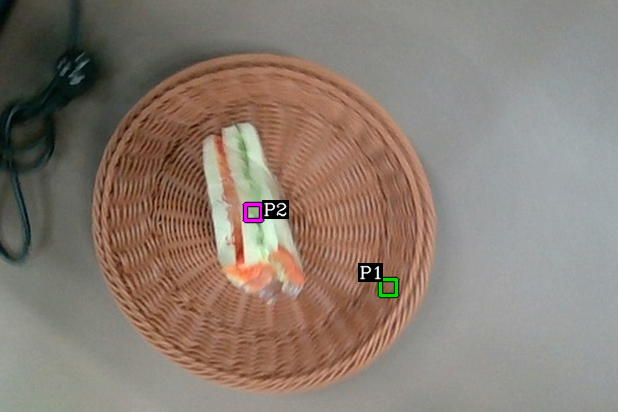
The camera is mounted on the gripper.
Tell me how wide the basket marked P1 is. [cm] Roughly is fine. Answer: 29 centimetres.
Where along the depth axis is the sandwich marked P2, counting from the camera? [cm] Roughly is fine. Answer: 40 centimetres.
